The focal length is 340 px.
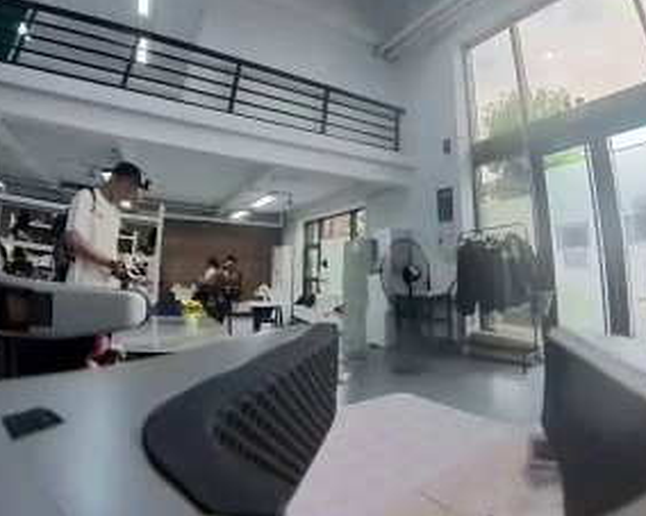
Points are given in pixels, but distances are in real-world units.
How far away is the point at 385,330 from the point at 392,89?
3.939m

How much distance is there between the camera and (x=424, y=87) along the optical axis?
4.790 m

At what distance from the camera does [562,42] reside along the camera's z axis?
2.788 m

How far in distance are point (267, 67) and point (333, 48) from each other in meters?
1.292

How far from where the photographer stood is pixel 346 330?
19.161 feet

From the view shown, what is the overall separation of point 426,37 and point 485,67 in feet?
3.779

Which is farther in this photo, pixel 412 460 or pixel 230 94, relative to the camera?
pixel 230 94

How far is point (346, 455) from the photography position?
79.9 centimetres

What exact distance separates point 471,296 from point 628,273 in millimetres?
1751

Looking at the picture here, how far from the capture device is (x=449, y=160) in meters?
4.345

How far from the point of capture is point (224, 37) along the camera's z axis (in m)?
4.255

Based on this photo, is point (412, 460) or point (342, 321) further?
point (342, 321)

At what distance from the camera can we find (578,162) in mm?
2843

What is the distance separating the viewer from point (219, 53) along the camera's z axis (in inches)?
157.67

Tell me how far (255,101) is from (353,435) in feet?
14.651

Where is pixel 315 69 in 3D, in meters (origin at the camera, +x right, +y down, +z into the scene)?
(-0.246, -2.804, 4.745)

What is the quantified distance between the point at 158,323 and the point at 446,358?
317.2 cm

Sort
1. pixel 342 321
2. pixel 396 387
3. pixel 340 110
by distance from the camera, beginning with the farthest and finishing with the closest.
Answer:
pixel 342 321 → pixel 340 110 → pixel 396 387

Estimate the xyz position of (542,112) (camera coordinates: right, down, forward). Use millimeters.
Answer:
(2532, -1638, 3175)

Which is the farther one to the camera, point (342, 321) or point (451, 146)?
point (342, 321)

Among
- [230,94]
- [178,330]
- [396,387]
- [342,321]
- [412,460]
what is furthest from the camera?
[342,321]

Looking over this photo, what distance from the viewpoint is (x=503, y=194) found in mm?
3863

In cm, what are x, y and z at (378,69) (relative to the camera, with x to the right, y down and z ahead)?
(82.8, -320.1, 521.9)
